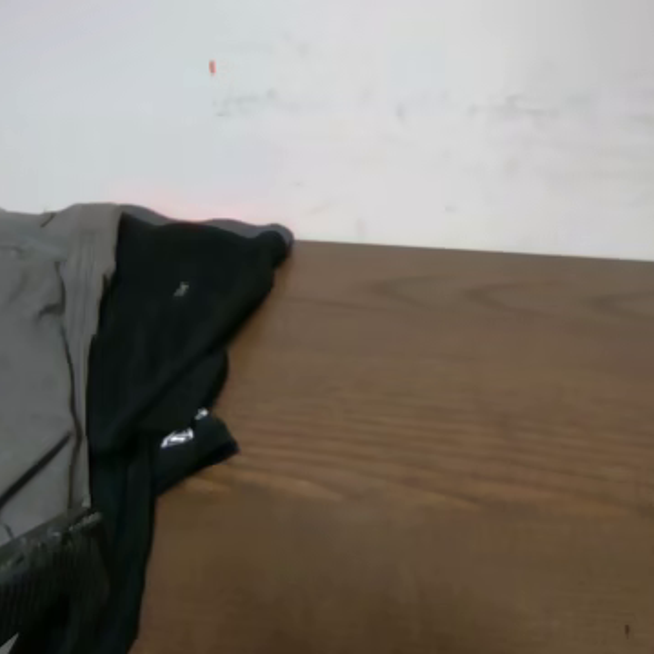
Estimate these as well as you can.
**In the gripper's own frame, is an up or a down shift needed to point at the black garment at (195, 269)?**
Down.

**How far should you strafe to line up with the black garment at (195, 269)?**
17 cm to the left.

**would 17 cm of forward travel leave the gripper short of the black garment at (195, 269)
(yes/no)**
Yes.

